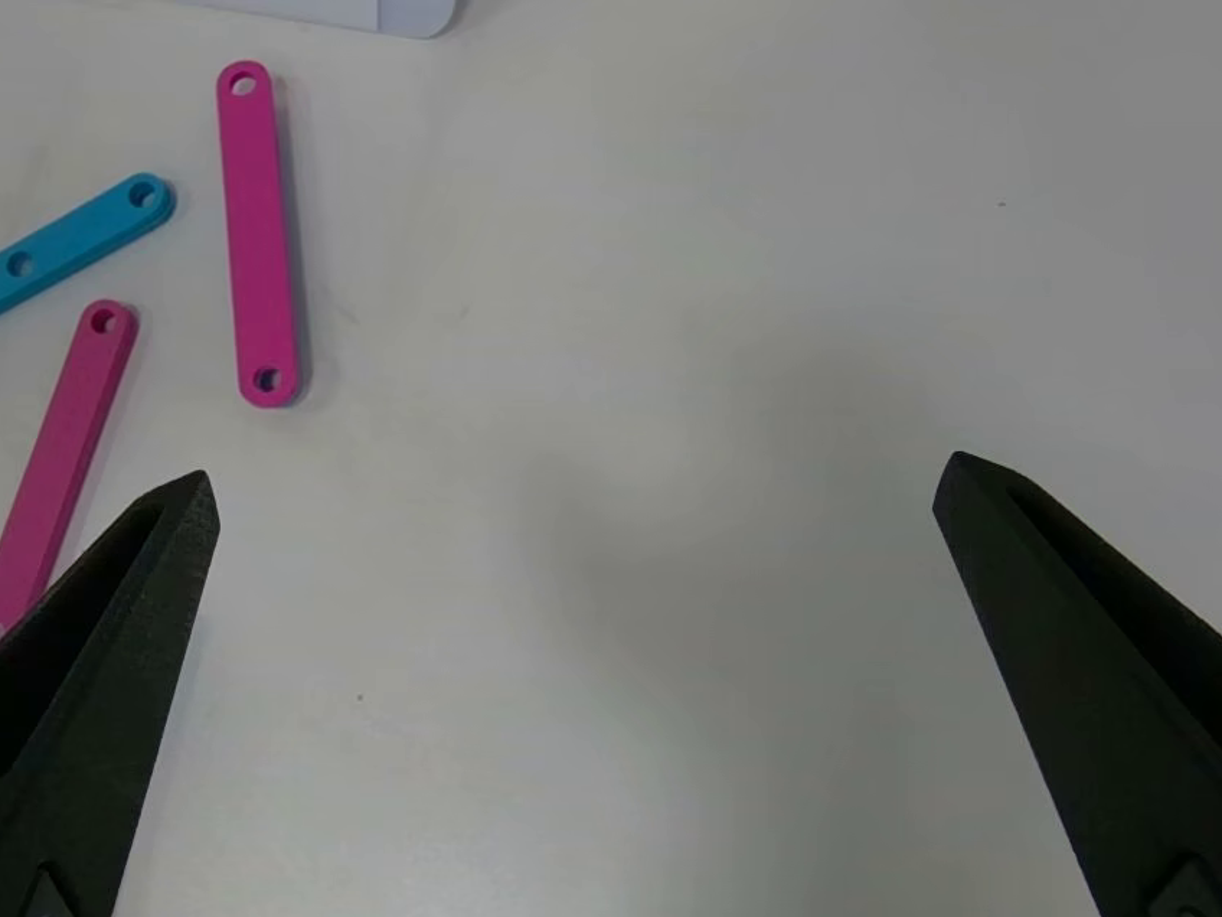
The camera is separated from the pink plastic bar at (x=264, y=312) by 314 mm.
